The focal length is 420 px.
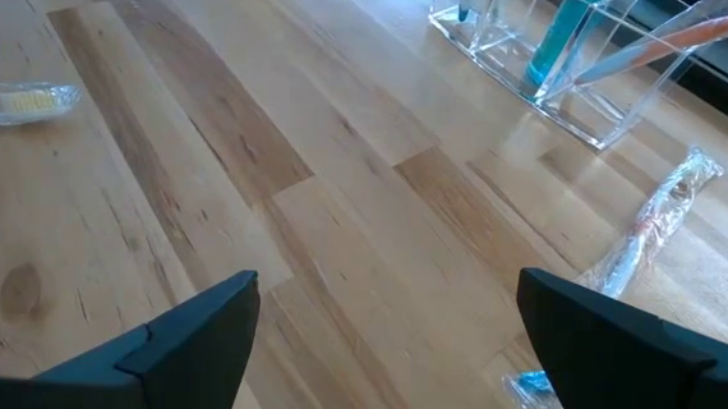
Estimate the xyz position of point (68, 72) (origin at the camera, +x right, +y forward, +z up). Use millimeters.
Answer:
(-195, 267, 87)

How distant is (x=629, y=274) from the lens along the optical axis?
0.753 feet

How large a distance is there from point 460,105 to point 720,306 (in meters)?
0.194

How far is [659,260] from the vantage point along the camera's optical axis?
9.47 inches

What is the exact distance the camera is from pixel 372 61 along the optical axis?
0.315m

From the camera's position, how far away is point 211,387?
0.251 feet

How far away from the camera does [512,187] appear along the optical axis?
25.9cm

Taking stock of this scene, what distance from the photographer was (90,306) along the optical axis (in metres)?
0.184

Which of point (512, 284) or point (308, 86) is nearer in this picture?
point (512, 284)

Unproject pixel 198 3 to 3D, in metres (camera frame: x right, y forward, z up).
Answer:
(-0.133, 0.331, 0.162)

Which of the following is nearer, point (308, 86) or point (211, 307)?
point (211, 307)

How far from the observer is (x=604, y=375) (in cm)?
7.5

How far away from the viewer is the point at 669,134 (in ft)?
1.021

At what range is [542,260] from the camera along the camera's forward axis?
231 mm

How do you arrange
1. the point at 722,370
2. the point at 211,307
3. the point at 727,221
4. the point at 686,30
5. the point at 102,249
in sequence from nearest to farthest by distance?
the point at 722,370
the point at 211,307
the point at 102,249
the point at 686,30
the point at 727,221

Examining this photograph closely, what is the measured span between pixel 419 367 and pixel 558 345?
0.361ft

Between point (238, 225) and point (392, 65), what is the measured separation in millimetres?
176

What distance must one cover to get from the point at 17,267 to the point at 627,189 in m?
0.349

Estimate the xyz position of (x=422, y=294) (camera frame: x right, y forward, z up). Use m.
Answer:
(0.030, 0.209, -0.046)

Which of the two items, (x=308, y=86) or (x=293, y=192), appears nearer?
(x=293, y=192)

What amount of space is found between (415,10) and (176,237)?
282 mm

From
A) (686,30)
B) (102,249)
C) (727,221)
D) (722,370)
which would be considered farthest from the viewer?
(727,221)

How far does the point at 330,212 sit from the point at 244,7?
0.693 ft
